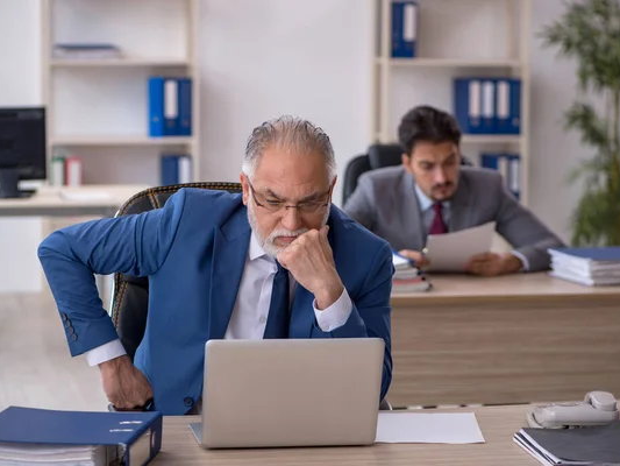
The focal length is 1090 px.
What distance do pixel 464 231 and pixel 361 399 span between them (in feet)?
5.87

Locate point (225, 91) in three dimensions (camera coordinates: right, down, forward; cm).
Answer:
(-51, -84, 648)

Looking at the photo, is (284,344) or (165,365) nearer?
(284,344)

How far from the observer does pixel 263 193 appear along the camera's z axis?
2.05m

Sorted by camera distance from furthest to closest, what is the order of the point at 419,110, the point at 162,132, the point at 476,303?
the point at 162,132, the point at 419,110, the point at 476,303

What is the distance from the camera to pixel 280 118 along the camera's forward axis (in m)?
2.08

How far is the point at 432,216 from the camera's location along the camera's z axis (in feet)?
12.4

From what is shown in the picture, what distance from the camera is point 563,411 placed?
187 cm

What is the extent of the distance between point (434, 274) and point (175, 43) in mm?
3343

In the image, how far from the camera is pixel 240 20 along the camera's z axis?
6.43m

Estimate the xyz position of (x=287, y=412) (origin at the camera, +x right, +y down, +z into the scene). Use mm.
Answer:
(-35, 286, 1731)

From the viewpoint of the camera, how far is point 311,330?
6.88 feet

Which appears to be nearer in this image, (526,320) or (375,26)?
(526,320)

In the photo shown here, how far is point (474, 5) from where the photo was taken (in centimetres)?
656

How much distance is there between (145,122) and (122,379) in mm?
4495

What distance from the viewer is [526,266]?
3596 mm

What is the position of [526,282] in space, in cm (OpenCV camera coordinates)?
(68, 15, 341)

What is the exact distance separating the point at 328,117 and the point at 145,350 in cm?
443

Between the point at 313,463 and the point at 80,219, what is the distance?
191 inches

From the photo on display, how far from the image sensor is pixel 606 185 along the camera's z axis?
624cm

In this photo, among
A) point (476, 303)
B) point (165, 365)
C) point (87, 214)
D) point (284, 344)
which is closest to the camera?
point (284, 344)

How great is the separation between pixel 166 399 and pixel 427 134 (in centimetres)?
180

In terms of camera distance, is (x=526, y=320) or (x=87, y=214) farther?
(x=87, y=214)
